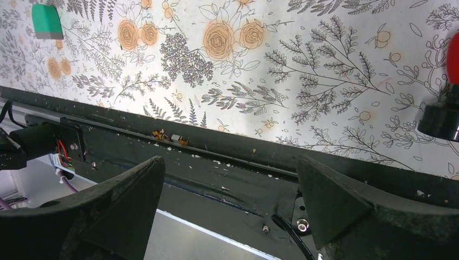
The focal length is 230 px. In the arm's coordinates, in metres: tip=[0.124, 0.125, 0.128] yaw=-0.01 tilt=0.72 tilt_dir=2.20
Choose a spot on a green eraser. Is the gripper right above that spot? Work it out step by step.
Green eraser: pixel (45, 16)
Spot straight below the gripper: (285, 117)
Offset right in the picture ≈ -0.390 m
Offset up in the picture ≈ 0.127 m
Picture right, in the arm's axes = (cos(yaw), sin(yaw)) = (cos(-0.01), sin(-0.01)) = (1.000, -0.010)
Picture up, in the arm's axes = (-sin(yaw), cos(yaw)) = (0.010, 1.000)
Move = offset right * picture right + offset up * picture up = -0.390 * (1.000, -0.010) + 0.127 * (0.010, 1.000) = (-0.389, 0.131) m
Target = tip + move = (0.124, 0.125) + (-0.389, 0.131) = (-0.265, 0.256) m
Length of the move = sqrt((-0.389)^2 + 0.131^2) = 0.410 m
Lined up (within 0.02 m)? 0.410 >= 0.02, so no
